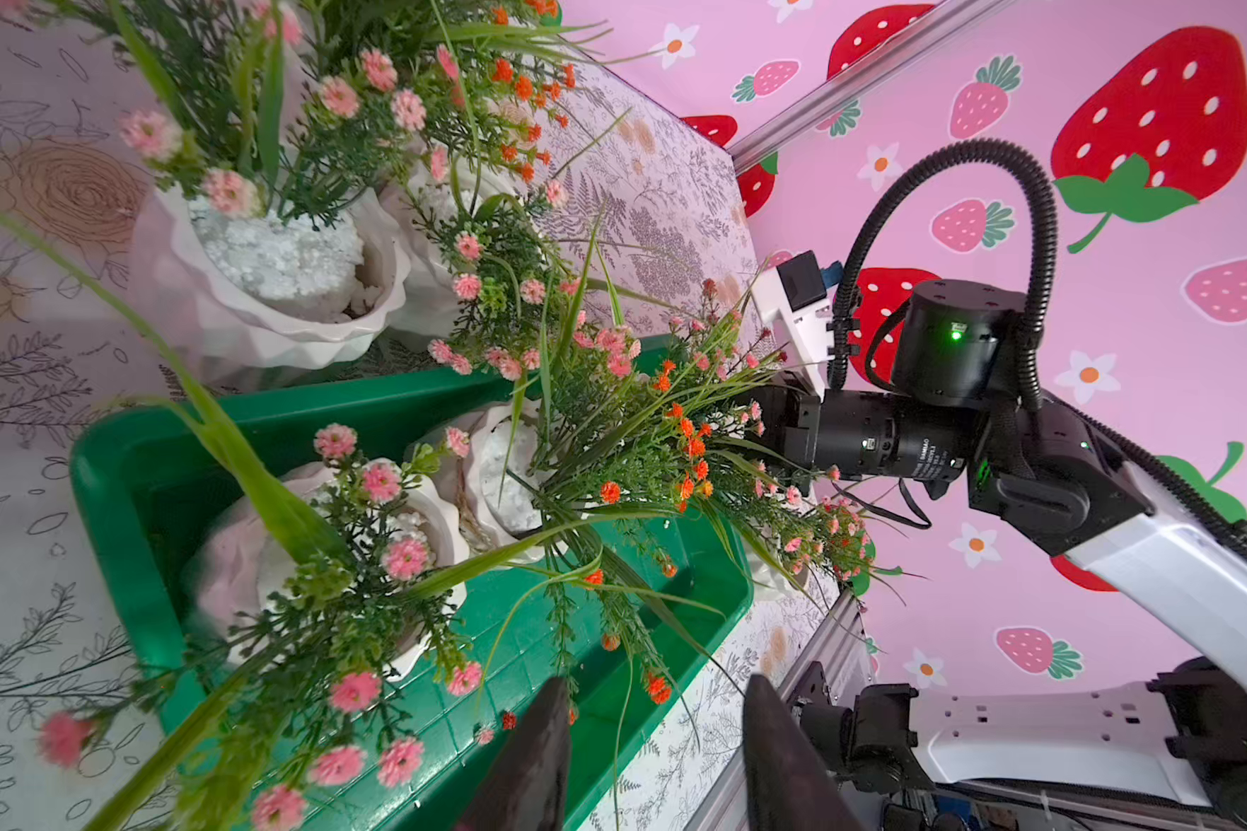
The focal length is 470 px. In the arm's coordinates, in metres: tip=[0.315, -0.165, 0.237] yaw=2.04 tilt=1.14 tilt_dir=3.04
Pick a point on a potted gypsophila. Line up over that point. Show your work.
Potted gypsophila: pixel (271, 260)
Going straight down, the gripper lands at: (473, 672)
Error right in the picture: about -0.070 m
Error up in the picture: about 0.148 m
Picture right, in the arm's axes = (cos(yaw), sin(yaw)) = (cos(2.04), sin(2.04)) = (-0.452, 0.892)
Picture up, in the arm's axes = (-sin(yaw), cos(yaw)) = (-0.892, -0.452)
Move = error right * picture right + error up * picture up = -0.070 * (-0.452, 0.892) + 0.148 * (-0.892, -0.452) = (-0.100, -0.129) m
Goal = tip + move = (0.315, -0.165) + (-0.100, -0.129) = (0.215, -0.294) m
Length of the move = sqrt((-0.100)^2 + (-0.129)^2) = 0.163 m
Lined up before moving (within 0.02 m)? 0.163 >= 0.02, so no
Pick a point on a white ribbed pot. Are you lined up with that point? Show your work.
White ribbed pot: pixel (426, 281)
Going straight down, the gripper lands at: (473, 672)
Error right in the picture: about -0.010 m
Error up in the picture: about 0.170 m
Picture right, in the arm's axes = (cos(yaw), sin(yaw)) = (cos(2.04), sin(2.04)) = (-0.452, 0.892)
Picture up, in the arm's axes = (-sin(yaw), cos(yaw)) = (-0.892, -0.452)
Move = error right * picture right + error up * picture up = -0.010 * (-0.452, 0.892) + 0.170 * (-0.892, -0.452) = (-0.147, -0.086) m
Goal = tip + move = (0.315, -0.165) + (-0.147, -0.086) = (0.168, -0.251) m
Length of the move = sqrt((-0.147)^2 + (-0.086)^2) = 0.170 m
Lined up (within 0.02 m)? 0.170 >= 0.02, so no
